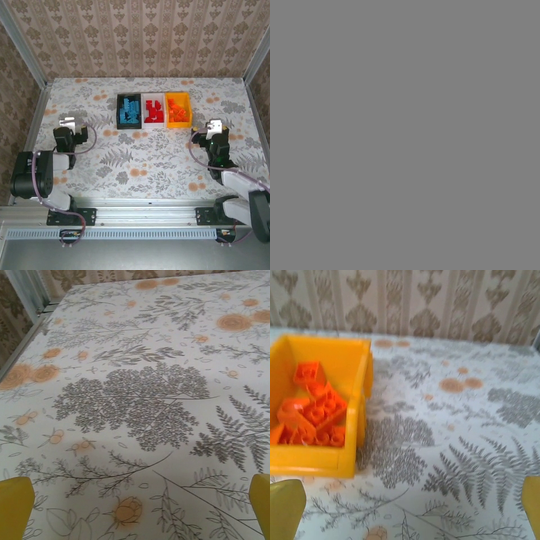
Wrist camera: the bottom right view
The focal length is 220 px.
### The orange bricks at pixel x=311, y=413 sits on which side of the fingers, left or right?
left

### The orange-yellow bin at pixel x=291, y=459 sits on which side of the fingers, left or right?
left

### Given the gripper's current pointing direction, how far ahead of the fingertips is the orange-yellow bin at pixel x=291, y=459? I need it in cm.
9.0 cm

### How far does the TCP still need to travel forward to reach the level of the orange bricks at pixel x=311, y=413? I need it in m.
0.137 m

